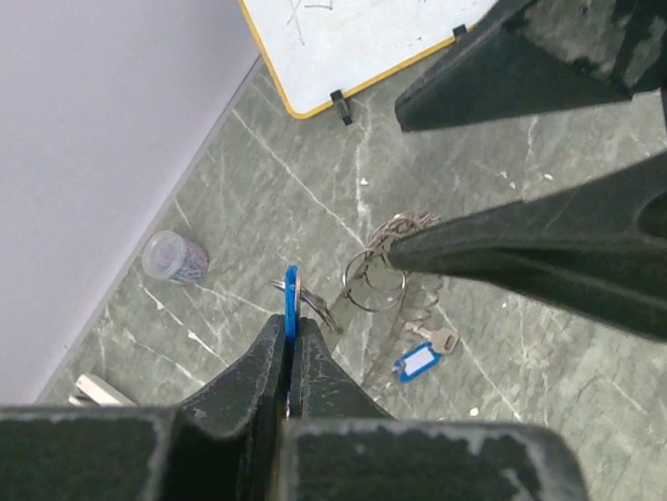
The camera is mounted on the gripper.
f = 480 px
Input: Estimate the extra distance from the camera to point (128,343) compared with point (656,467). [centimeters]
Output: about 26.4 cm
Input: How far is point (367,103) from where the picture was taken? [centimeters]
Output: about 57.4 cm
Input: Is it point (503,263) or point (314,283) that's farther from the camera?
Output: point (314,283)
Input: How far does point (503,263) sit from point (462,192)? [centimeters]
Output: about 36.9 cm
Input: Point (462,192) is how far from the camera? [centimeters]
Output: about 48.5 cm
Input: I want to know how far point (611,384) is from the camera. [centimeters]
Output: about 37.6 cm
